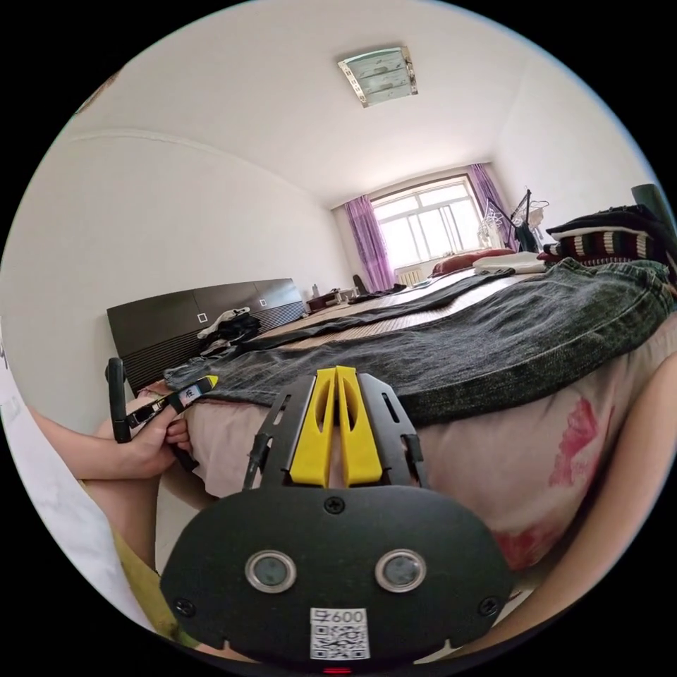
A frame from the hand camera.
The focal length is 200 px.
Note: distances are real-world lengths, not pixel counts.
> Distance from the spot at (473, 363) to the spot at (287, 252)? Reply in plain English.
It comes to 10ft.
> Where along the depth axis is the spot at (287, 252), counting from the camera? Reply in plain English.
9ft, roughly.
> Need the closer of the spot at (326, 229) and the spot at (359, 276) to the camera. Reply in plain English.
The spot at (326, 229) is the nearer one.
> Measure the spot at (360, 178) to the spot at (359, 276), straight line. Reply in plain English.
approx 7ft
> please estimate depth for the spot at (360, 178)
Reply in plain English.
Roughly 10ft from the viewpoint.
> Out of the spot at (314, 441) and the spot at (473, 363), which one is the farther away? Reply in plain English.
My answer is the spot at (473, 363).
